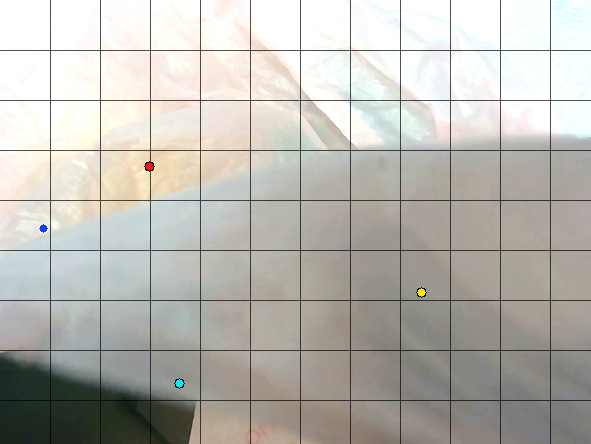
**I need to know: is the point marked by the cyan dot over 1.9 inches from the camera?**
Yes

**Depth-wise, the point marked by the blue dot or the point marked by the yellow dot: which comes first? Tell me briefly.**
The closer one is the point marked by the yellow dot.

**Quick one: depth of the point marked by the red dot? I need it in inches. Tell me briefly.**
Close to 9.3 inches.

